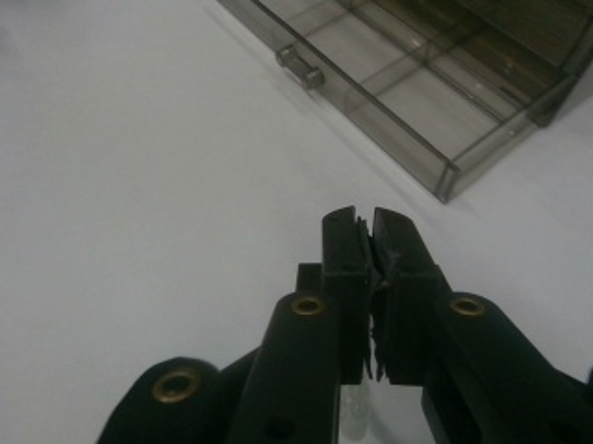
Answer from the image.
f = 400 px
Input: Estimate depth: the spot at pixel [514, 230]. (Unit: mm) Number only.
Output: 193
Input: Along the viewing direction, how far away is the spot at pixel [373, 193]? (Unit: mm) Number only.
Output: 210
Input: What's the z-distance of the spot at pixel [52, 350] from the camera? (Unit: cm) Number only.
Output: 18.2
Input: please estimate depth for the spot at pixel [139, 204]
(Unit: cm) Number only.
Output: 21.6
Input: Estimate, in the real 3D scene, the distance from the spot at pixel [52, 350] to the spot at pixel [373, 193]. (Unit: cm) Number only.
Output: 16.5
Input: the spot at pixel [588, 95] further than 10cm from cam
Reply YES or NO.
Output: YES.
